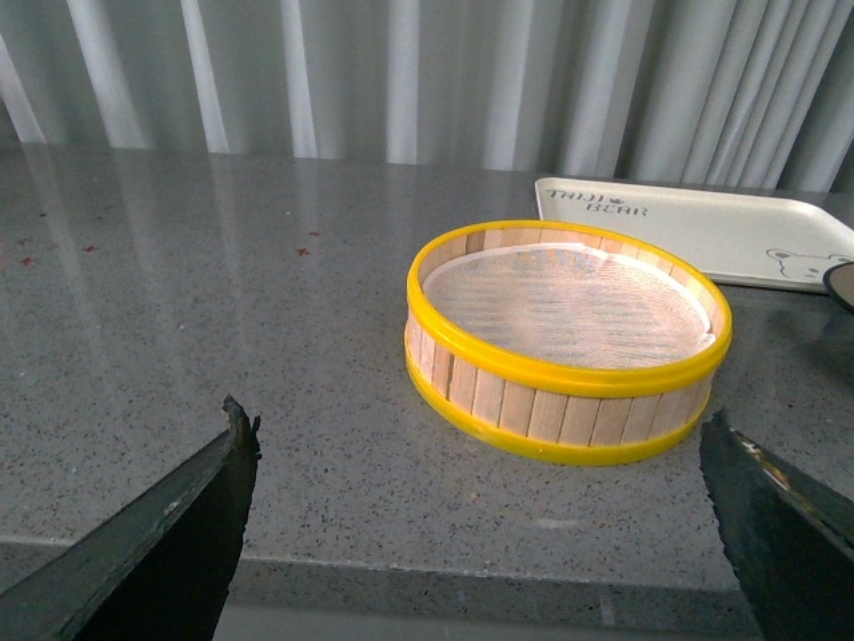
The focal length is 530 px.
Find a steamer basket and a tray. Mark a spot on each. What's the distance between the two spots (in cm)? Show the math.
Steamer basket: at (535, 407), depth: about 29.5 cm
Tray: at (778, 243), depth: about 63.0 cm
Gap in the image plane: about 38.9 cm
Depth gap = 63.0 - 29.5 = 33.5 cm
Straight-line distance = sqrt(gap in the image plane^2 + depth gap^2) = sqrt(38.9^2 + 33.5^2) = 51.3 cm
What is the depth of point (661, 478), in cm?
30.5
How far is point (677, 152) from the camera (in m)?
0.782
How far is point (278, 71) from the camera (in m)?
0.763
